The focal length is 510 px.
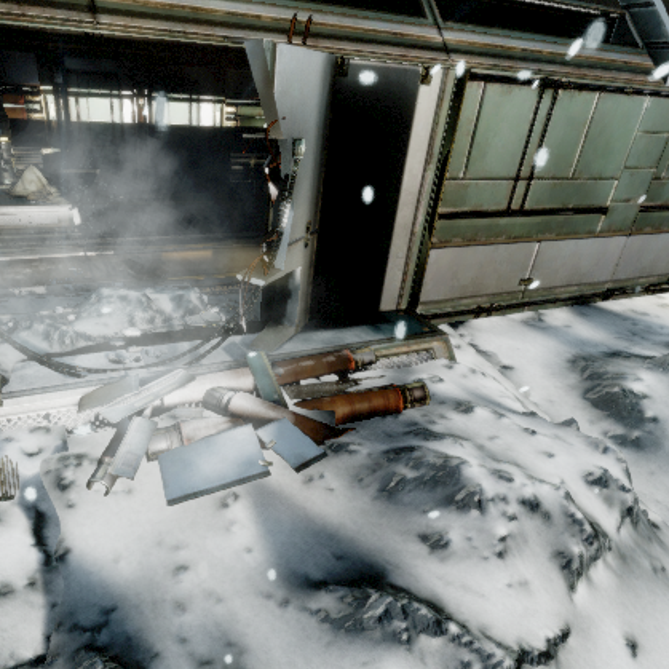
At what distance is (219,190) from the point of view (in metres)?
12.7

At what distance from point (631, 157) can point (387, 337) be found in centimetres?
428

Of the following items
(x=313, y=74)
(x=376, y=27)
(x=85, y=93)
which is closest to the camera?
(x=313, y=74)

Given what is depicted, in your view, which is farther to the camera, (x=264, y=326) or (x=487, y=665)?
(x=264, y=326)

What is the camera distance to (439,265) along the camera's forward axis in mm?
6578

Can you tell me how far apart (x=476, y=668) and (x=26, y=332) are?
467 cm

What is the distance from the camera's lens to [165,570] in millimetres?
3154

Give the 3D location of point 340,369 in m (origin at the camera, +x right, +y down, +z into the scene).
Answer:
(0.04, 0.37, 5.28)

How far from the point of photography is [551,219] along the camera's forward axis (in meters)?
7.21

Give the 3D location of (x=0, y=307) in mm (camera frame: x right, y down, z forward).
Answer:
(-4363, -353, 6192)

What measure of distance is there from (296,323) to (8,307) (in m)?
3.92

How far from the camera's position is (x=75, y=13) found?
3982mm

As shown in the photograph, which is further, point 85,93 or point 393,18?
point 85,93

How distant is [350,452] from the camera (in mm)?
4216

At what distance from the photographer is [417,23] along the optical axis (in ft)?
19.1

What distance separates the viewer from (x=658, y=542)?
4.43 metres

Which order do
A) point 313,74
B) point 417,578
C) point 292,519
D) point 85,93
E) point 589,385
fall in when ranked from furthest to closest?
point 85,93
point 589,385
point 313,74
point 292,519
point 417,578

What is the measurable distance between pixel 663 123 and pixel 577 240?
172cm

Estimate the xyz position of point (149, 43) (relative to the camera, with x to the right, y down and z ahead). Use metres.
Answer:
(-3.74, -5.76, 10.15)

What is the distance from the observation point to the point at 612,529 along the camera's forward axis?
3986 millimetres

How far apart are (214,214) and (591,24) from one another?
9.47 metres

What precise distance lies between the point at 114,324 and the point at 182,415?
1.84 meters

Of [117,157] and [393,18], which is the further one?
[117,157]
